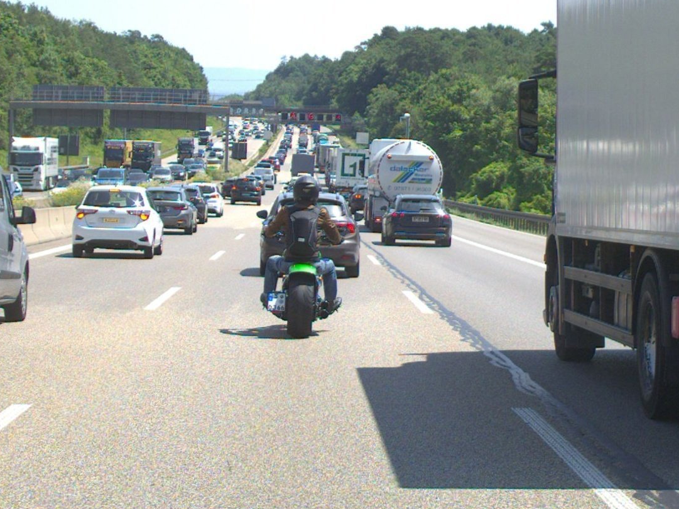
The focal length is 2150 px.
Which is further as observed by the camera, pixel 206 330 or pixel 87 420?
pixel 206 330

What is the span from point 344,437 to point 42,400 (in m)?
2.92

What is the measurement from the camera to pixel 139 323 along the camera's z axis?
23306 mm

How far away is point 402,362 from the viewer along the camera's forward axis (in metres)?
18.9

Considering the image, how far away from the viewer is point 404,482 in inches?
445

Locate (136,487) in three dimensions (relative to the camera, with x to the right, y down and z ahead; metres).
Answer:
(-1.02, 1.16, 10.82)

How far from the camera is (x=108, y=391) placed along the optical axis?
1580 cm

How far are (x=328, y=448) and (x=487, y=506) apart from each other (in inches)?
92.5

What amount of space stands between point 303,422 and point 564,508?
394 centimetres

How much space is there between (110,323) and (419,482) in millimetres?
12248

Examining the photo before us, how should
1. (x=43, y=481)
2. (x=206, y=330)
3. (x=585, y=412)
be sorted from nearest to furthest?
(x=43, y=481) < (x=585, y=412) < (x=206, y=330)

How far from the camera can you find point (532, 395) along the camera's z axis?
1603 centimetres

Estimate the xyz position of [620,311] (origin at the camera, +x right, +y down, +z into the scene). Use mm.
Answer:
(2319, 467, 17754)

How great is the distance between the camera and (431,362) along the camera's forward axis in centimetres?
1897

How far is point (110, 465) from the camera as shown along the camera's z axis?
38.8 ft

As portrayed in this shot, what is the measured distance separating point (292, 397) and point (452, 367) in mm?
3243

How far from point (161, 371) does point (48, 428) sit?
411cm

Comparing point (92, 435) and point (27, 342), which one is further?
point (27, 342)

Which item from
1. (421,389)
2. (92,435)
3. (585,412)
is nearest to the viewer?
(92,435)

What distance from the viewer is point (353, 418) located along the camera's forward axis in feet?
46.6

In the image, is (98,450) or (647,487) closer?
(647,487)

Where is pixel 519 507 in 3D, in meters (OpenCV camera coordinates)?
(0.87, 1.22, 10.44)

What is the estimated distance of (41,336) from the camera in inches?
831
